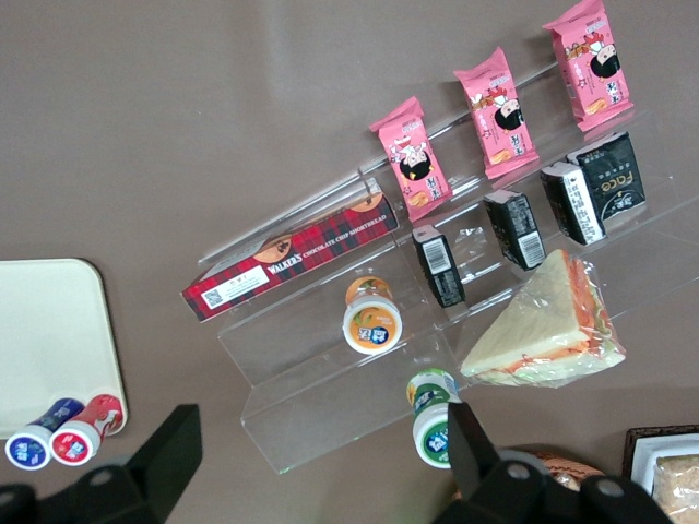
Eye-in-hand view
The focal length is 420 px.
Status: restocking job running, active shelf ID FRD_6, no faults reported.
Please work out how wide the orange-capped small bottle at column 371, row 319 is. Give it in centimeters. Number only.

5.0

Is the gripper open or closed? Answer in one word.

Open

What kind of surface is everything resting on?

A plain grey-brown surface

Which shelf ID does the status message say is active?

The active shelf ID is FRD_6.

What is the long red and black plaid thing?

A cookie box

